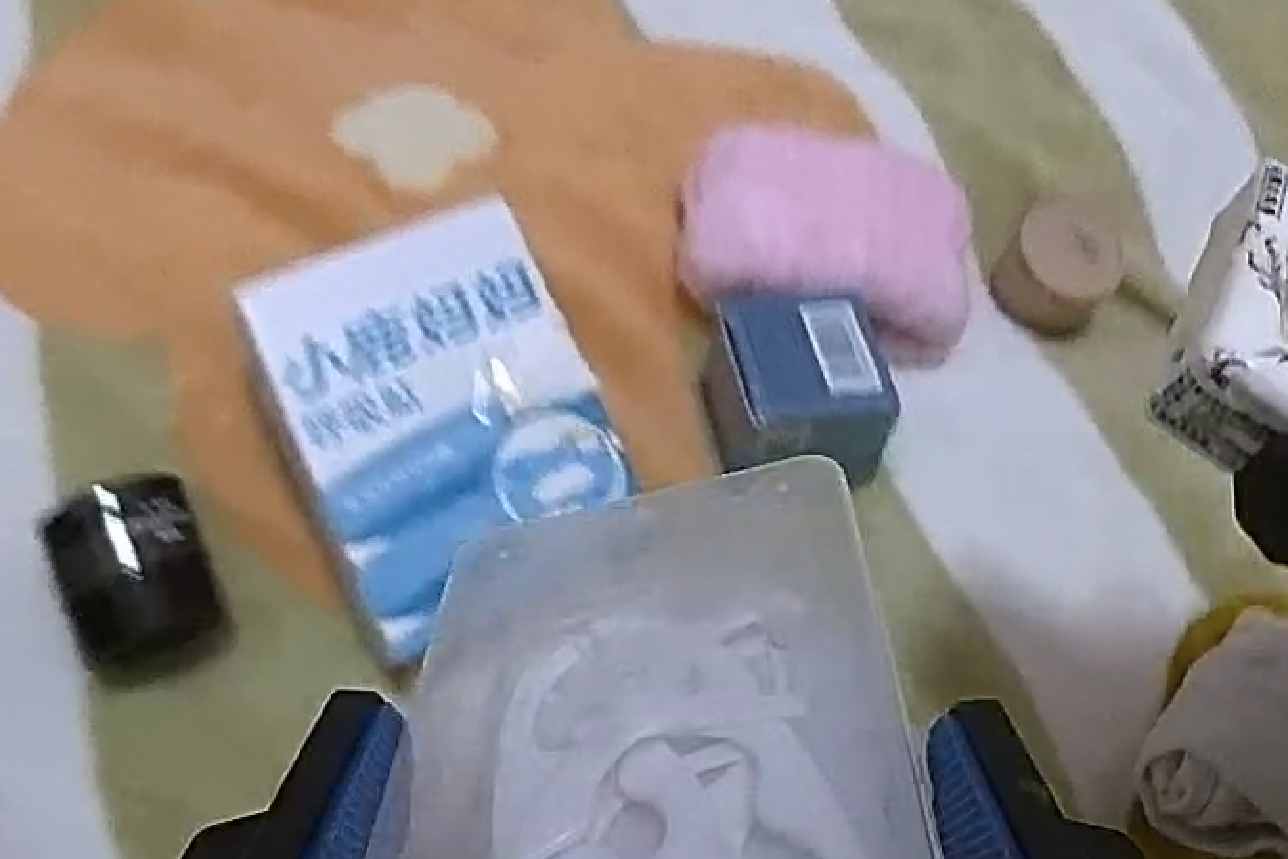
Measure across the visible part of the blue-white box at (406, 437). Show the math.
True size ~ 6.6 cm
Opposite edges: (302, 485), (583, 357)
Apparent size = sqrt((583 - 302)**2 + (485 - 357)**2) = 309 px
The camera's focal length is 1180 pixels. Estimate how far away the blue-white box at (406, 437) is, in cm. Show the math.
Distance from the camera = focal length * true size / apparent size = 1180 * 6.6 / 309 = 25.2 cm
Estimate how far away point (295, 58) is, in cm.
34.6
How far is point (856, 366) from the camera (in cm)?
27.7
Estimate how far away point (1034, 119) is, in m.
0.37
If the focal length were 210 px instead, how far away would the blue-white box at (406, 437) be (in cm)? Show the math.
Distance from the camera = focal length * true size / apparent size = 210 * 6.6 / 309 = 4.5 cm
